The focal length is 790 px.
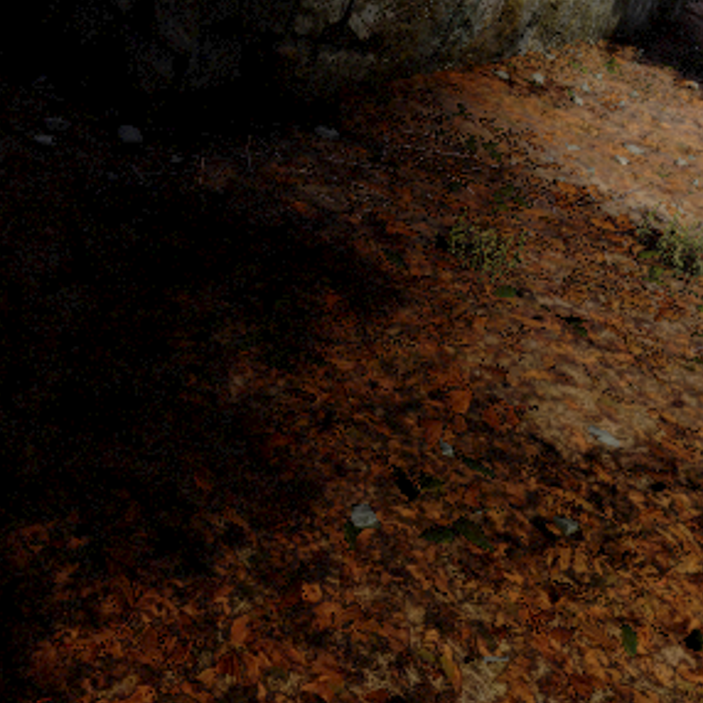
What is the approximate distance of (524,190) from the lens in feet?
12.4

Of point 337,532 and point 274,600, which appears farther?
point 337,532

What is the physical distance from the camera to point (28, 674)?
4.21 feet

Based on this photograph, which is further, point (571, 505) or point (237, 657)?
point (571, 505)

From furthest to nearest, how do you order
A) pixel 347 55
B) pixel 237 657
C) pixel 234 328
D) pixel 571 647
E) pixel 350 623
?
pixel 347 55
pixel 234 328
pixel 571 647
pixel 350 623
pixel 237 657

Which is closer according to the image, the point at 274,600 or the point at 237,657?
the point at 237,657

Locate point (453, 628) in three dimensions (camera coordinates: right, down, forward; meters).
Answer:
(0.20, 0.55, 1.58)

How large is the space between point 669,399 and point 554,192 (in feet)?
4.99

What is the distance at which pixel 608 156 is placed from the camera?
4.51 m

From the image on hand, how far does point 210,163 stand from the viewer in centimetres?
317

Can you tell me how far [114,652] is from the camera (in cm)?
135

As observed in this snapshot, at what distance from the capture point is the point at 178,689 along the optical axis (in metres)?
1.33

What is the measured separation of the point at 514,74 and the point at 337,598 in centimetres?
441

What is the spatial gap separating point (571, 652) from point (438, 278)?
1.45 m

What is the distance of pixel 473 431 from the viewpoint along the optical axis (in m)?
2.12

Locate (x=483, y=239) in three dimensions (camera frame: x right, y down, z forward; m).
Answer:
(0.47, -0.41, 2.97)

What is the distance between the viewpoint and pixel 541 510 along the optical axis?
6.40 feet

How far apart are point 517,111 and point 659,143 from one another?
0.85m

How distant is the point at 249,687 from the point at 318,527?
0.41 m

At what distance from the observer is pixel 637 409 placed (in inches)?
93.5

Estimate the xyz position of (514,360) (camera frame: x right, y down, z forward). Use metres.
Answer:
(0.49, 0.03, 2.45)

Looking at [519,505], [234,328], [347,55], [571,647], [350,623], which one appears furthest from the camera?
[347,55]

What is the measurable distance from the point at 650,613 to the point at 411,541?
55 centimetres
